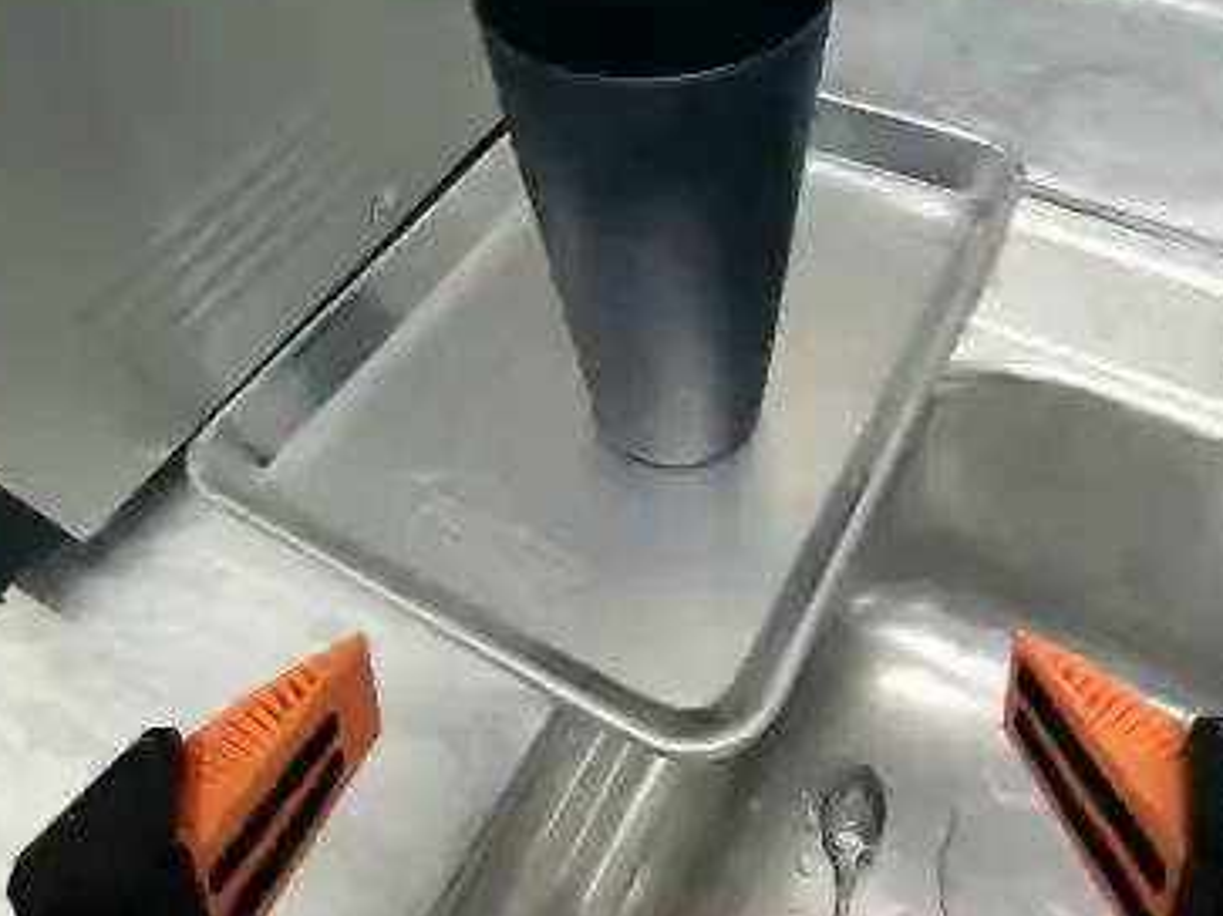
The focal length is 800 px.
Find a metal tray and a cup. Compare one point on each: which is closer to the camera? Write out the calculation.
Metal tray: at (419, 446), depth: about 31.5 cm
Cup: at (658, 18), depth: about 23.6 cm
Comparison: 23.6 < 31.5
Closer: cup
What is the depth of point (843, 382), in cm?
33.2
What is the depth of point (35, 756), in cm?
26.4
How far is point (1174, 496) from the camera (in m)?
0.353
